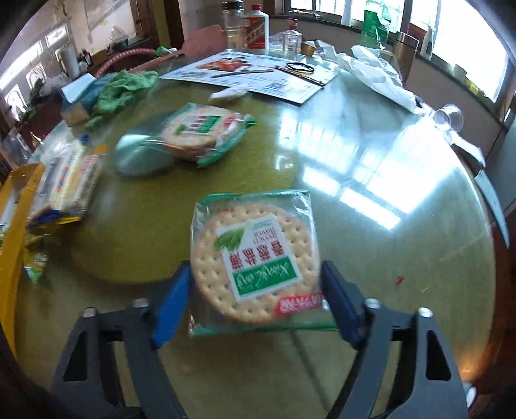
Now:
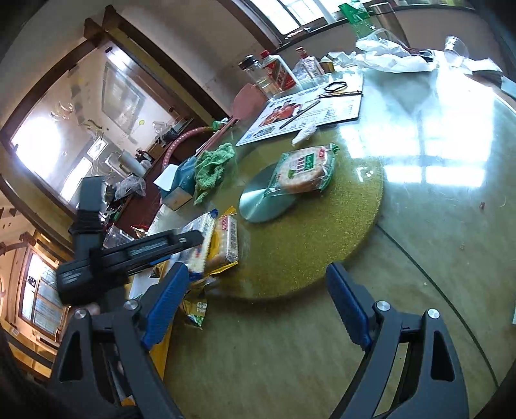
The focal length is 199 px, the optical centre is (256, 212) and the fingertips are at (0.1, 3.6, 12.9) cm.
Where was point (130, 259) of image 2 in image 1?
out of view
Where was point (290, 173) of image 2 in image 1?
[180, 128]
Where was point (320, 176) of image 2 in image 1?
[208, 147]
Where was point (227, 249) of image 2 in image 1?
[75, 197]
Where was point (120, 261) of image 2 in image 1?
out of view
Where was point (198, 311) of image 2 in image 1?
[35, 263]
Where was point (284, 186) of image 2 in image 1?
[165, 142]
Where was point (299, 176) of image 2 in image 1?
[186, 136]
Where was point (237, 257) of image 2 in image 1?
[83, 210]
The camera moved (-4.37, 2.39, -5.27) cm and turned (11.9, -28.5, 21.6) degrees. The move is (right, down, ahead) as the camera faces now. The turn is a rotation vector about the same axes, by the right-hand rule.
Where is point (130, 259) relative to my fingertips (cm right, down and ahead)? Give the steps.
Match in image 1: out of view, so can't triangulate
Depth ≈ 13.7 cm
Right of the camera ≈ -10.4 cm
Down from the camera ≈ 3.9 cm
Offset = (right, down, depth) - fingertips = (-10.4, 3.9, 13.7) - (0.1, 3.6, 12.9) = (-10.5, 0.3, 0.8) cm
Is that point where the fingertips would close? no
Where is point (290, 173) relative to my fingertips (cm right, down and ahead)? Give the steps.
Match in image 1: (180, 128)
Lens distortion: too large to triangulate
Depth ≈ 25.8 cm
Right of the camera ≈ 4.6 cm
Down from the camera ≈ -5.2 cm
Offset = (right, down, depth) - fingertips = (4.6, -5.2, 25.8) - (0.1, 3.6, 12.9) = (4.5, -8.8, 12.9) cm
Is that point where the fingertips would close? no
